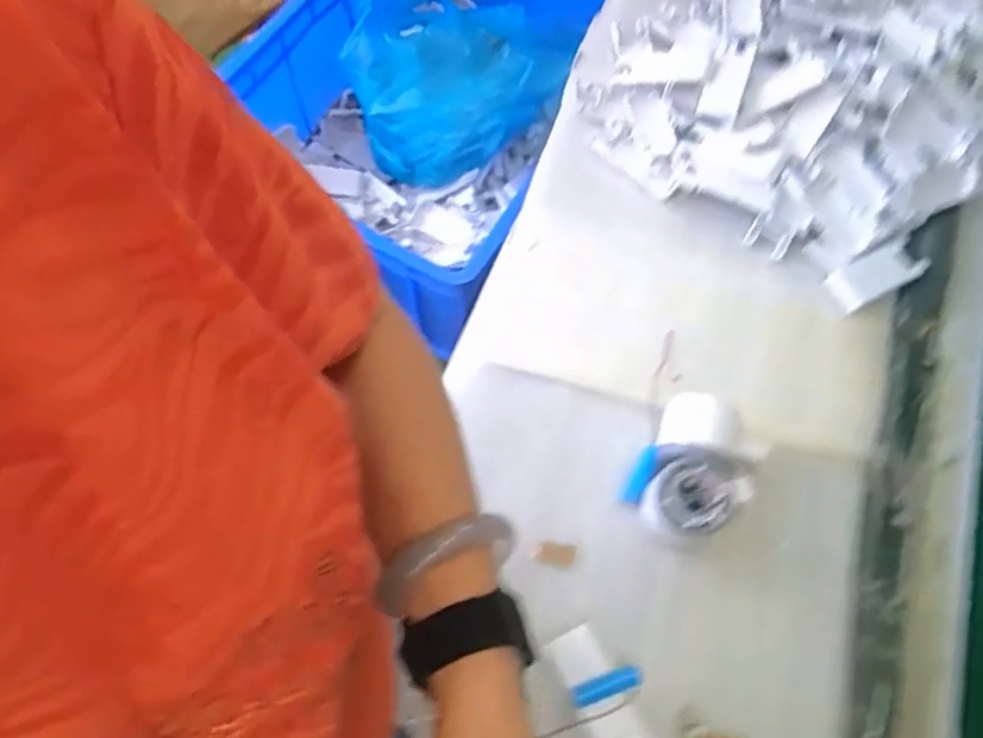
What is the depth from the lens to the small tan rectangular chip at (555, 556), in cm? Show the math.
Opposite edges: (535, 549), (575, 558)
Physical size across the line of sight ≈ 3.2 cm
Size in the image = √((575 − 535)² + (558 − 549)²) = 41 px
Focal length ≈ 680 px
Distance from the camera = focal length × physical size / size in the image = 680 × 3.2 / 41 = 53.1 cm
